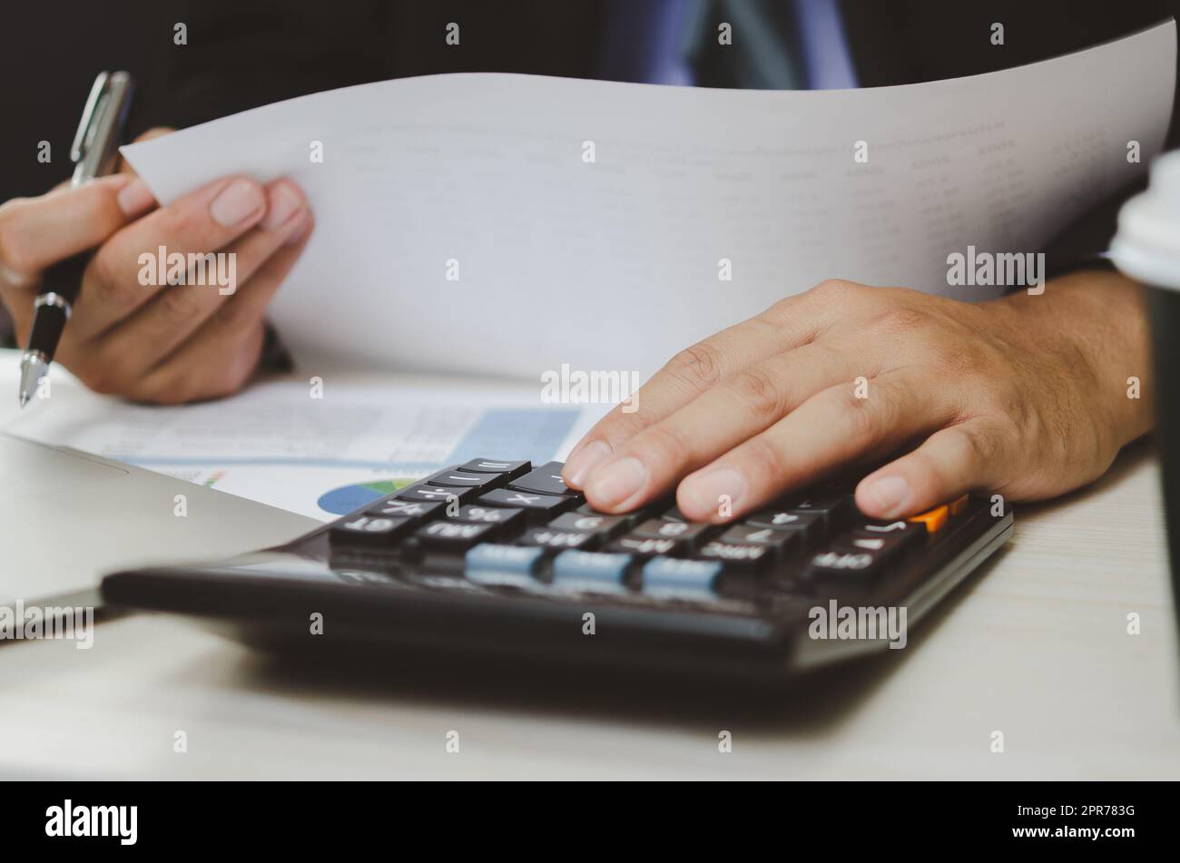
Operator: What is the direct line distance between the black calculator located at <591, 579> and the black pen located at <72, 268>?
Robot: Approximately 28.2 centimetres
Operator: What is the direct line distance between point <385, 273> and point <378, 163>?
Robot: Approximately 4.8 centimetres
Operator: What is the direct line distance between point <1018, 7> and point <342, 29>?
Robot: Approximately 28.2 centimetres
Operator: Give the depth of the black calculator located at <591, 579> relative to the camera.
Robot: Approximately 32.2 centimetres
